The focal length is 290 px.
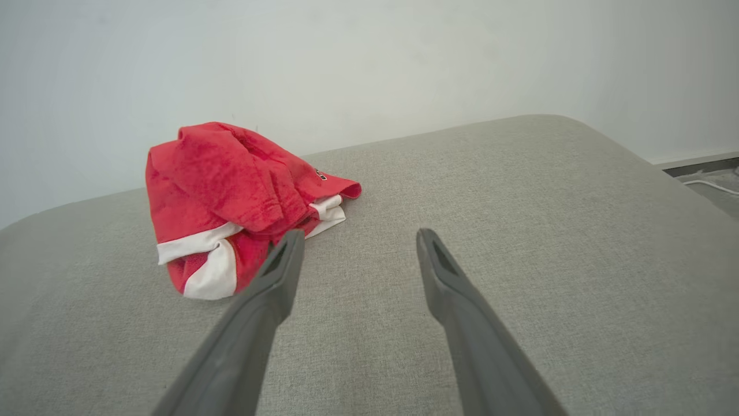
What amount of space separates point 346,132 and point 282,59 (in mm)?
180

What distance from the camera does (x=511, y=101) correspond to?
58.4 cm

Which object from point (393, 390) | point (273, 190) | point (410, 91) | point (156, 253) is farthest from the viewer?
point (410, 91)

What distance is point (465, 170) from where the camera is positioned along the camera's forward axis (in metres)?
0.339

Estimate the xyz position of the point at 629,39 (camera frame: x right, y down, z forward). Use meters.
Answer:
(0.513, -0.327, 0.525)

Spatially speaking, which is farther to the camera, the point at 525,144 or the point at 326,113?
the point at 326,113

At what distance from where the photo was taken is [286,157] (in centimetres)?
25.7

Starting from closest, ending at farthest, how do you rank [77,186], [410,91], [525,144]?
[525,144], [410,91], [77,186]

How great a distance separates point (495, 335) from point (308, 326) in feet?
0.587

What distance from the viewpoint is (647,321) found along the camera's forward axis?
18.6cm

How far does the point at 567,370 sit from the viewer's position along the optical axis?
17.4 cm

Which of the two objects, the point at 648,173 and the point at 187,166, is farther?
the point at 648,173

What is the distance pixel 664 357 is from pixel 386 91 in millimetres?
527

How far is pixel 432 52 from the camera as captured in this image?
520 mm

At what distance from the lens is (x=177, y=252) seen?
8.72 inches

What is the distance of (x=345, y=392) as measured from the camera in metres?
0.183

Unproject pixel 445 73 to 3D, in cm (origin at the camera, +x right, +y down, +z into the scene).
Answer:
(15.0, -25.7, 54.3)

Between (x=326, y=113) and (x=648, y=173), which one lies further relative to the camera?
(x=326, y=113)

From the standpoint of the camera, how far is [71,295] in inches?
10.72

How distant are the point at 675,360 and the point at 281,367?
10.21 inches

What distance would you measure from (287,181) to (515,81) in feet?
1.772

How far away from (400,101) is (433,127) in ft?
0.310

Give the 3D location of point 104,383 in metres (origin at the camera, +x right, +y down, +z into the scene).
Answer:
(-0.201, 0.136, 0.204)
